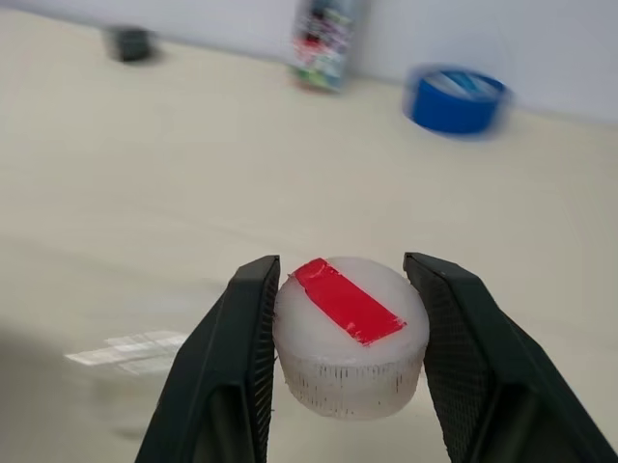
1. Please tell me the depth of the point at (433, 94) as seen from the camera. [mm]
About 450 millimeters.
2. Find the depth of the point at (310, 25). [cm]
Maybe 49.6 centimeters.
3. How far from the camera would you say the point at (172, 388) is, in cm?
Around 6.1 centimeters.
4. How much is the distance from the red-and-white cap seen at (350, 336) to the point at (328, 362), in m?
My estimate is 0.007 meters.
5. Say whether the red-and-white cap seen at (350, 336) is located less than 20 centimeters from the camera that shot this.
Yes.
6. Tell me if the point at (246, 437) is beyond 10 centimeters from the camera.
No.
